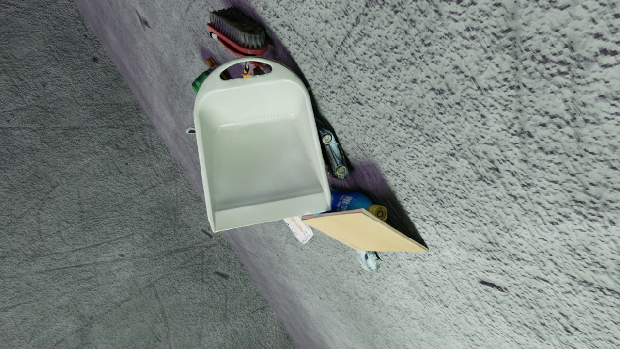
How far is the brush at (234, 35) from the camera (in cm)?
82.9
